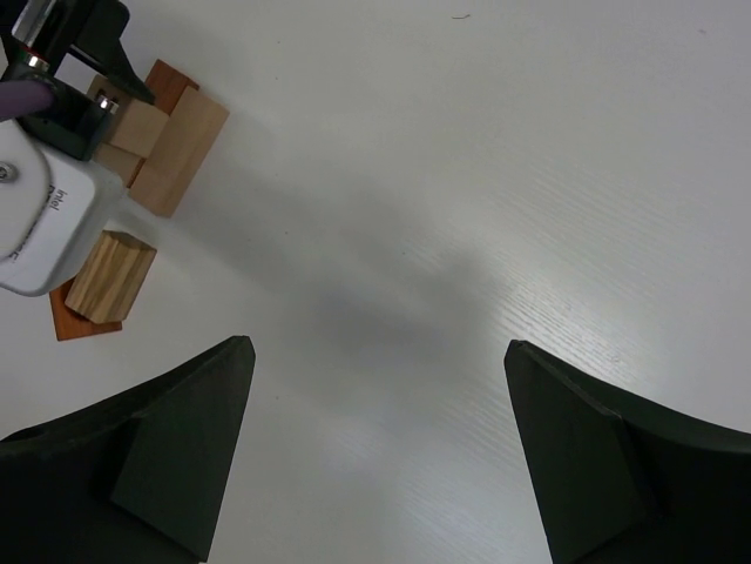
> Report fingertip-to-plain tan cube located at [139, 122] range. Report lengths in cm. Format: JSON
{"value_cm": 21.5}
